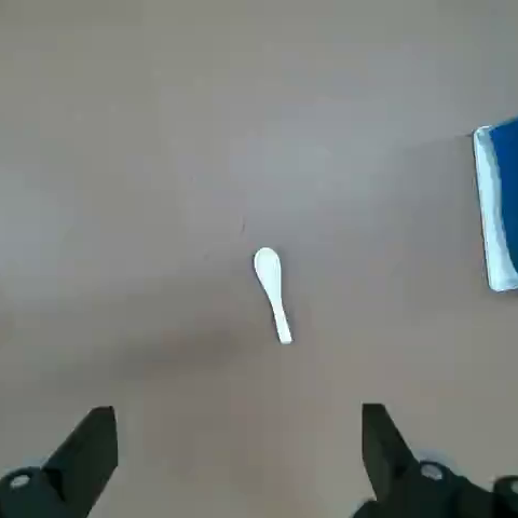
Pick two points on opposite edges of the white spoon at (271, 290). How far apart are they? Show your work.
Physical span ~ 14.3 cm
Edge pixels: (264, 247), (280, 341)
Span in pixels = sqrt((280 - 264)**2 + (341 - 247)**2) = 95 px
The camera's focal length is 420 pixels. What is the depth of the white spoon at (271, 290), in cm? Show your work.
Depth = focal length * physical span / span in pixels = 420 * 14.3 / 95 = 63.2 cm
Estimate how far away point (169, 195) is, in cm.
60.0
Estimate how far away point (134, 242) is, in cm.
60.7
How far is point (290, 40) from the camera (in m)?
0.577
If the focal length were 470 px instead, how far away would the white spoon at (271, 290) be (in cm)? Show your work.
Depth = focal length * physical span / span in pixels = 470 * 14.3 / 95 = 70.7 cm
